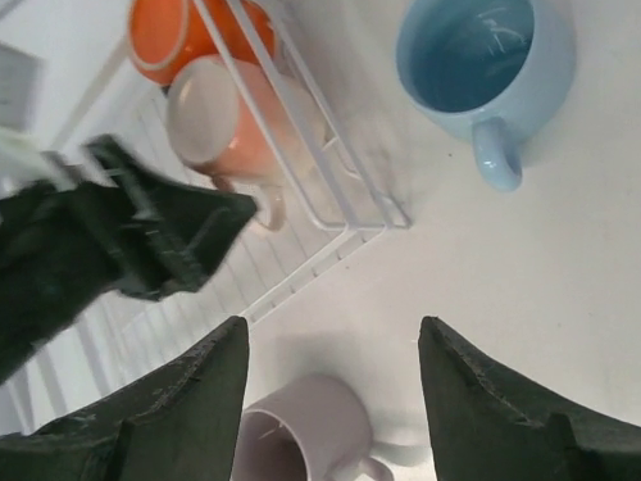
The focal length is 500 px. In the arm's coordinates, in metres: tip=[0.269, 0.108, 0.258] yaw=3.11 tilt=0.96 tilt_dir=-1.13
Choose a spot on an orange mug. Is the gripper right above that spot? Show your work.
Orange mug: pixel (171, 19)
Going straight down, the gripper lands at: (523, 263)
Error right in the picture: about -0.222 m
Error up in the picture: about 0.174 m
Picture right, in the arm's axes = (cos(yaw), sin(yaw)) = (cos(3.11), sin(3.11)) = (-1.000, 0.032)
Picture up, in the arm's axes = (-sin(yaw), cos(yaw)) = (-0.032, -1.000)
Move = error right * picture right + error up * picture up = -0.222 * (-1.000, 0.032) + 0.174 * (-0.032, -1.000) = (0.216, -0.181) m
Target = tip + move = (0.269, 0.108) + (0.216, -0.181) = (0.485, -0.073) m
Length of the move = sqrt(0.216^2 + (-0.181)^2) = 0.282 m
Lined up (within 0.02 m)? 0.282 >= 0.02, so no
